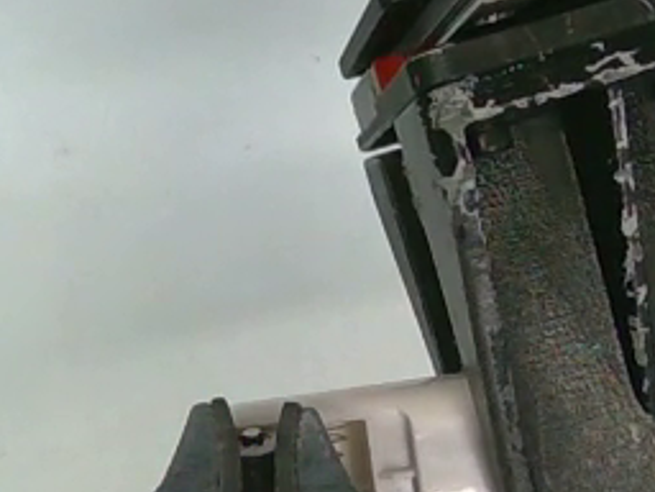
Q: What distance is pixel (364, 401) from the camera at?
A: approximately 148 mm
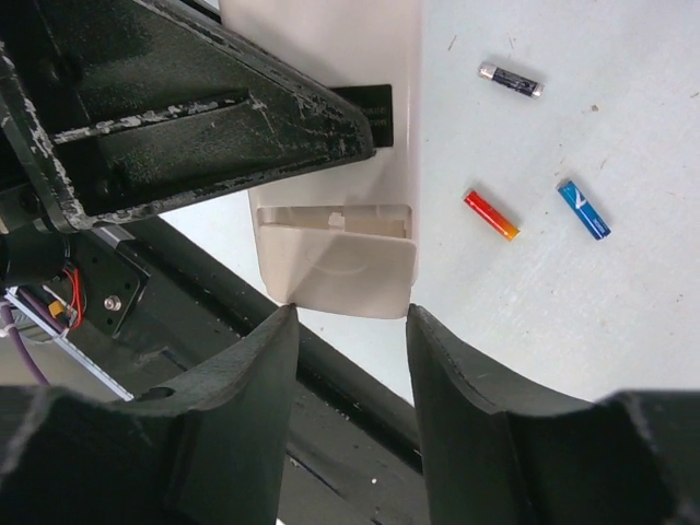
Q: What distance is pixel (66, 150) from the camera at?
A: approximately 107 mm
